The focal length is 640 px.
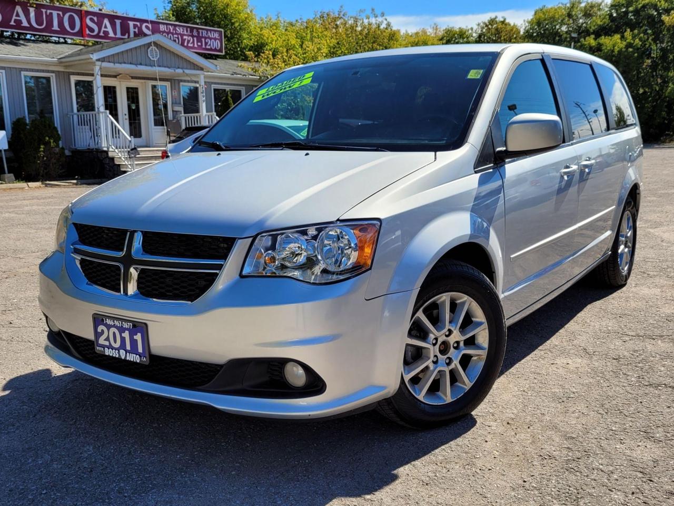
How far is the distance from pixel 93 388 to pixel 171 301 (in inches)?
49.7

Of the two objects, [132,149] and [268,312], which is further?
[132,149]

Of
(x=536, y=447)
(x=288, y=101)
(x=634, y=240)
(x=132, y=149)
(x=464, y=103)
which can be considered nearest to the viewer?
(x=536, y=447)

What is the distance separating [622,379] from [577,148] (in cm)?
148

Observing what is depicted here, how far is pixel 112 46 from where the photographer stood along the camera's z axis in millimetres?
19422

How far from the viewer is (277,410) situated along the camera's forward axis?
7.98ft

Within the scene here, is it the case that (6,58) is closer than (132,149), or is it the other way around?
(132,149)

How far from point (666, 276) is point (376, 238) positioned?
4.32 metres

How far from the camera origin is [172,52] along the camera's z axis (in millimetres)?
21609

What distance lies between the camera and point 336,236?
246 cm

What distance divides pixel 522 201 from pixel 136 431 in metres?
2.26

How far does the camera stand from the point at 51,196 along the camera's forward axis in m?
13.6

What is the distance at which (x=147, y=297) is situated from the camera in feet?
8.57

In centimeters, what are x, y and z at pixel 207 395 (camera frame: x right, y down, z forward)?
(-51, 56, 251)

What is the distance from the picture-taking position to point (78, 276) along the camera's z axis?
2873mm

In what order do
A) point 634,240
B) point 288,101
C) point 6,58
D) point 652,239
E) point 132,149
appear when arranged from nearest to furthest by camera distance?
1. point 288,101
2. point 634,240
3. point 652,239
4. point 132,149
5. point 6,58

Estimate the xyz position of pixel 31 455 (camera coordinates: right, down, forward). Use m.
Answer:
(-1.33, 0.88, 2.77)

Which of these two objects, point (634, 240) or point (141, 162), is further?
point (141, 162)

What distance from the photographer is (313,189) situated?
267 centimetres

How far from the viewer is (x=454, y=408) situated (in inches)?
117

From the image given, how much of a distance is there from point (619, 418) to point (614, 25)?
44729 millimetres

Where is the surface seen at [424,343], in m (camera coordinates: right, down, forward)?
(0.38, 0.40, 2.82)

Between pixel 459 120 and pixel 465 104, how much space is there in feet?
0.44
